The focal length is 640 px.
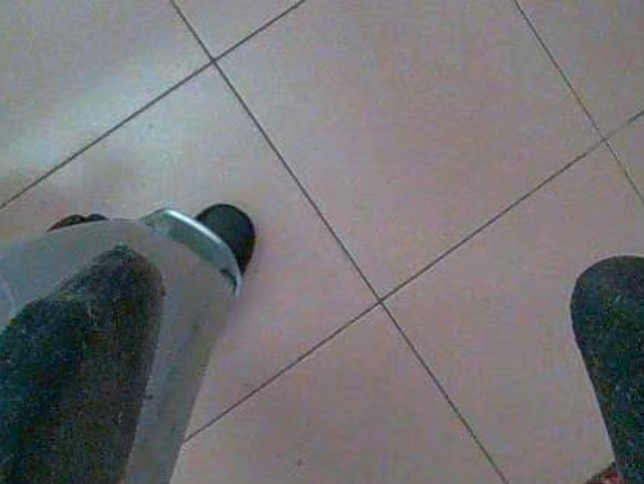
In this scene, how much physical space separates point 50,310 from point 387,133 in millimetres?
590

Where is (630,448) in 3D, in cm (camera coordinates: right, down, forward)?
(4.1, 2.8, 8.6)

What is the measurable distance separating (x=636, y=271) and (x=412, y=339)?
0.588 m

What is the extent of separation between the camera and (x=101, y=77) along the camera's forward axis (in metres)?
0.617

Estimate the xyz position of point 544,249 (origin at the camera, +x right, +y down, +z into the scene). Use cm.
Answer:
(23.1, 0.8, 66.6)

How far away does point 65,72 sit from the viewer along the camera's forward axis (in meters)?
0.613

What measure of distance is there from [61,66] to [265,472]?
461 millimetres

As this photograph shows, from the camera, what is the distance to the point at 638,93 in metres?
0.666

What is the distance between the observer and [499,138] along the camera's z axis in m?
0.656

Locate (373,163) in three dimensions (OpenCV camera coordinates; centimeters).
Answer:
(5.2, -8.0, 64.4)

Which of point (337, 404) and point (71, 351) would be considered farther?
point (337, 404)

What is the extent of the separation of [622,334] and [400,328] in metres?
0.592

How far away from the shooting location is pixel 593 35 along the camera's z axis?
658 millimetres

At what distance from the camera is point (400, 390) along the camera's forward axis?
679mm

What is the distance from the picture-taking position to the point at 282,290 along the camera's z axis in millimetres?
660

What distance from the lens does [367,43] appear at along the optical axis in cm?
63.7

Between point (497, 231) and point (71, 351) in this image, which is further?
point (497, 231)

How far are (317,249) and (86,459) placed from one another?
0.579 meters

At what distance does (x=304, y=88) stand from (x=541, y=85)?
0.802 ft

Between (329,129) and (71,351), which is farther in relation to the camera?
(329,129)

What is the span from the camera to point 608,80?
662mm
